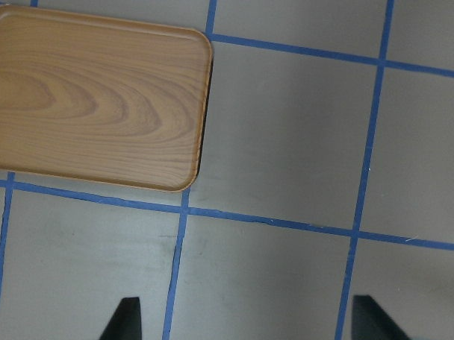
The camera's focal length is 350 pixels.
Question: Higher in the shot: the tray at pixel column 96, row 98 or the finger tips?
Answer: The tray at pixel column 96, row 98 is higher in the shot.

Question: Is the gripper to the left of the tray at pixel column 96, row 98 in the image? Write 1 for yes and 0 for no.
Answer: 0

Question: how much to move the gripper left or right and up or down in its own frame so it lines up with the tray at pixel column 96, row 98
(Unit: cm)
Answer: It's 17.8cm left and 13.5cm up in the gripper's frame.

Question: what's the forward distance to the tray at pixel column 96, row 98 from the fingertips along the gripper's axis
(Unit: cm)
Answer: The tray at pixel column 96, row 98: 32.9cm.

